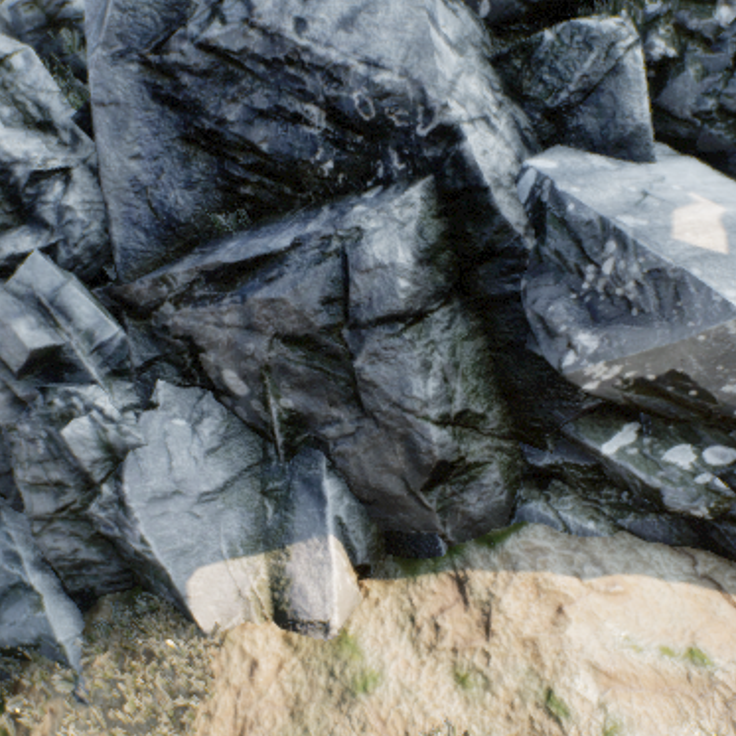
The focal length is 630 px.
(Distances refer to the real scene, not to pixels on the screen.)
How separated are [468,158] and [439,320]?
1.88m

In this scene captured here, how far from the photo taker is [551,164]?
744 cm

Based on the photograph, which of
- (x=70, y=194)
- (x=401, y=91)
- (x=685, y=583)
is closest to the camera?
(x=401, y=91)

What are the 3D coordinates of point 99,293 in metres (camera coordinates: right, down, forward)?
(-3.65, -1.01, 8.79)

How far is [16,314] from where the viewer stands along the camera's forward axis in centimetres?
825

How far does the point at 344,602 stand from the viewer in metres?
8.07

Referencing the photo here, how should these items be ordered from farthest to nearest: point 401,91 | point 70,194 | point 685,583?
point 70,194, point 685,583, point 401,91

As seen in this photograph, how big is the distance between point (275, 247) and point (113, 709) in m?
6.16

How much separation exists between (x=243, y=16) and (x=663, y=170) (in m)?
5.38

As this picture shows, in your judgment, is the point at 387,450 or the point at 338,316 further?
the point at 387,450

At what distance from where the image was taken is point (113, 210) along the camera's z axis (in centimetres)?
859

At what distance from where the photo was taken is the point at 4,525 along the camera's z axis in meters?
9.27

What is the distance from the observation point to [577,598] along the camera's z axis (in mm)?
7722

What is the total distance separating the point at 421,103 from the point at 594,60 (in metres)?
2.24

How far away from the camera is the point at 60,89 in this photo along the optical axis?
30.1 ft

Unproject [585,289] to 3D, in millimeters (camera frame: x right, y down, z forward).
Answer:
(2519, -901, 7243)

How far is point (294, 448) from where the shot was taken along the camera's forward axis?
28.4 feet

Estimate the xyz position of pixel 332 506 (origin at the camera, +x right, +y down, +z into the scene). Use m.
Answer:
(-0.46, 1.85, 8.35)

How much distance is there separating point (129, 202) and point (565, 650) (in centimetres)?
790

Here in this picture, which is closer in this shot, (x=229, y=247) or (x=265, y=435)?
(x=229, y=247)

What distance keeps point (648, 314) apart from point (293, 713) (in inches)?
243

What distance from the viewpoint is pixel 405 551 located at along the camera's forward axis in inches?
339

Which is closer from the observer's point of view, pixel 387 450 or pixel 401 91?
pixel 401 91
